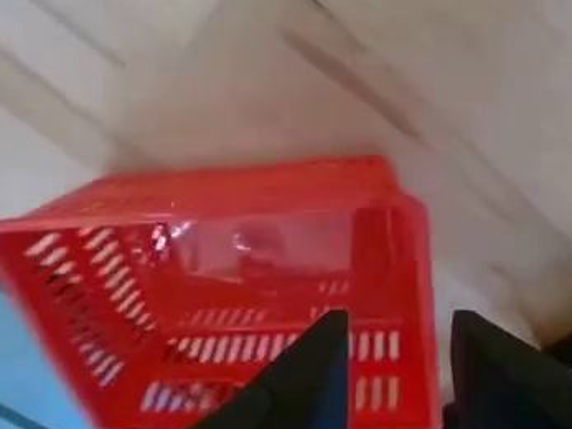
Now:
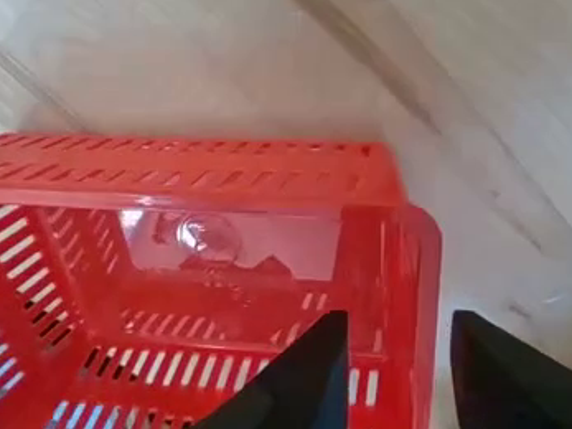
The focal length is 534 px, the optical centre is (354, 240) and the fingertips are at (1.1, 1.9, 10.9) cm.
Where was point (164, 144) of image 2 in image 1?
[217, 174]
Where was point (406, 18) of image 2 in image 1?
[390, 65]
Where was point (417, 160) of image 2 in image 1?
[410, 165]
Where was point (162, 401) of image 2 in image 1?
[226, 375]
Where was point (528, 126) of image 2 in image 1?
[488, 133]
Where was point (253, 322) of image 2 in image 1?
[292, 306]
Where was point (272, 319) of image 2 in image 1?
[307, 302]
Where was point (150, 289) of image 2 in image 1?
[210, 288]
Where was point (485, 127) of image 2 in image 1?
[459, 137]
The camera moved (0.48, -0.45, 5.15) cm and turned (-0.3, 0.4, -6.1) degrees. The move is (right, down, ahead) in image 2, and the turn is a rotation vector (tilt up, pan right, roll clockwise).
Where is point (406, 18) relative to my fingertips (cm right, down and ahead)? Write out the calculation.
Match in image 1: (390, 65)
Lens distortion: small
Without the rotation = (390, 65) rotated by (0.3, -0.4, 6.1) degrees = (405, 67)
Disparity in y = 67 − 18 = 49 px
Pixels from centre = 67 − 240 = -173 px
Depth = (focal length × move down − pixels from centre × move ahead) ÷ disparity = (534 × (-0.45) − (-173) × 5.15) ÷ 49 = (-240.3 − (-890.95)) ÷ 49 = 650.65 ÷ 49 = 13.3 cm
Right of the camera = (x − centre x) × depth ÷ focal length = (406 − 354) × 13.3 ÷ 534 = 1.3 cm
Down from the camera = (y − centre y) × depth ÷ focal length = (18 − 240) × 13.3 ÷ 534 = -5.5 cm
From the fingertips = (right, down, depth) − fingertips = (1.3, -5.5, 13.3) − (1.1, 1.9, 10.9) = (0.2, -7.4, 2.4) cm
Between the fingers? no
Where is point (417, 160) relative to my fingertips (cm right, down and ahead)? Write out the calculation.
Match in image 1: (410, 165)
Lens distortion: small
Without the rotation = (410, 165) rotated by (0.3, -0.4, 6.1) degrees = (414, 168)
Disparity in y = 168 − 160 = 8 px, too small to triangulate
Estimated depth ≈ 14.7 cm
Right of the camera = (x − centre x) × depth ÷ focal length = (417 − 354) × 14.7 ÷ 534 = 1.7 cm
Down from the camera = (y − centre y) × depth ÷ focal length = (160 − 240) × 14.7 ÷ 534 = -2.2 cm
From the fingertips = (right, down, depth) − fingertips = (1.7, -2.2, 14.7) − (1.1, 1.9, 10.9) = (0.6, -4.1, 3.8) cm
Between the fingers? no
